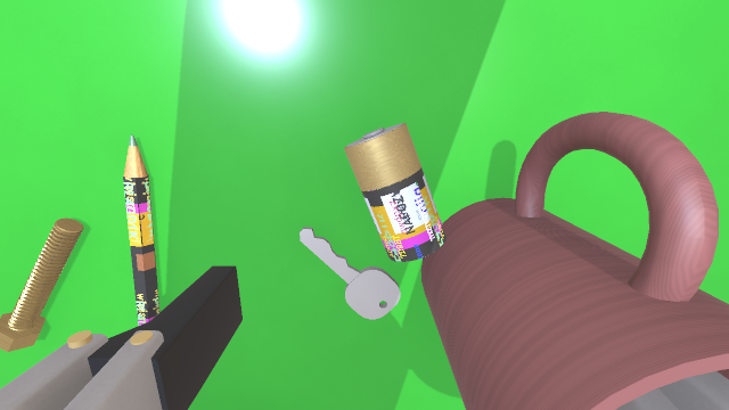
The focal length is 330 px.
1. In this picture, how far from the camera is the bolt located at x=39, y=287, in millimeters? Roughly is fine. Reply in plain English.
About 145 mm from the camera.
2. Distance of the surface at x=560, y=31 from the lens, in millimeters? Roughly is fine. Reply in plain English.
Somewhere near 131 mm.
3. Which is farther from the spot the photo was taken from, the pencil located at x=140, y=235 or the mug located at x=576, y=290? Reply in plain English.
The pencil is further.
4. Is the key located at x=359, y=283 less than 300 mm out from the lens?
Yes.
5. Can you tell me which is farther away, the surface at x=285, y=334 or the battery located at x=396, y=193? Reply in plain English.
The surface at x=285, y=334 is further away.
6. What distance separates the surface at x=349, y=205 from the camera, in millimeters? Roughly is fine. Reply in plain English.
149 mm, roughly.
